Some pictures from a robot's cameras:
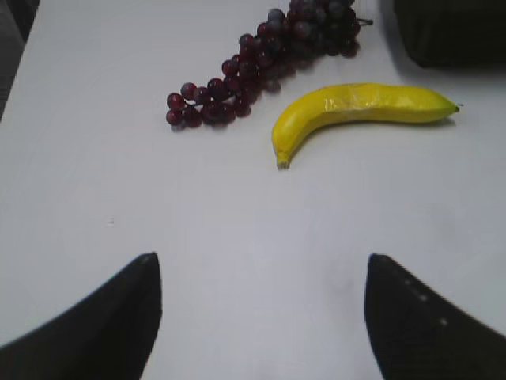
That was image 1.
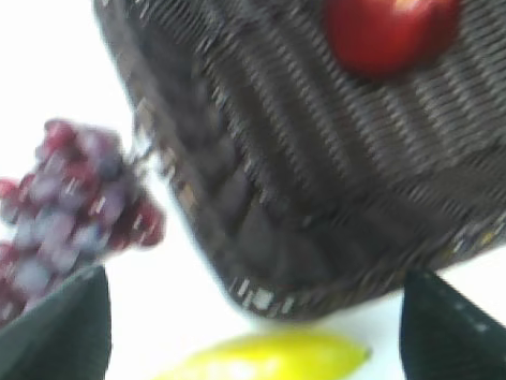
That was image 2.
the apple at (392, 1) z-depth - 0.280 m
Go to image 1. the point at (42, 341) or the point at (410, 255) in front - the point at (42, 341)
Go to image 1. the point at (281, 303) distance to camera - 0.307 m
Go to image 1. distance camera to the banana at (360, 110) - 0.371 m
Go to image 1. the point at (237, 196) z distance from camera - 0.361 m
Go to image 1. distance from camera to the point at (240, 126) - 0.404 m
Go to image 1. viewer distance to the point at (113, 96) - 0.445 m
